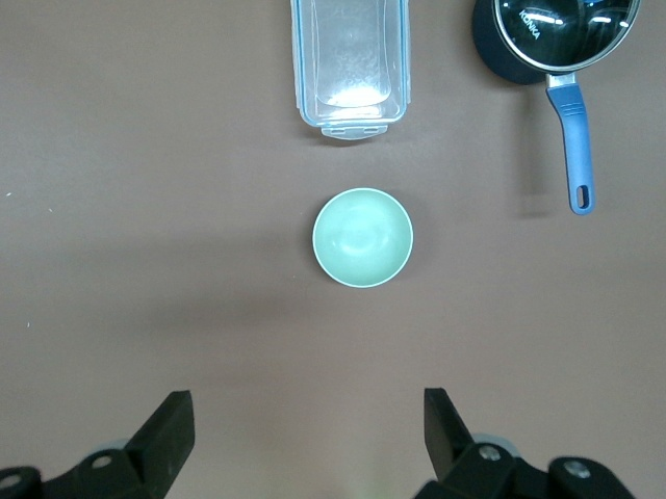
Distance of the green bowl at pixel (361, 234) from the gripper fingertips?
From the fingertips, the distance to the green bowl at pixel (361, 234) comes to 43.1 cm.
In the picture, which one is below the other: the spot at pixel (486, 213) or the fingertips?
The fingertips appear below the spot at pixel (486, 213) in the picture.
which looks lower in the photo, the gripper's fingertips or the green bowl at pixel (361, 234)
In the photo, the gripper's fingertips appear lower than the green bowl at pixel (361, 234).
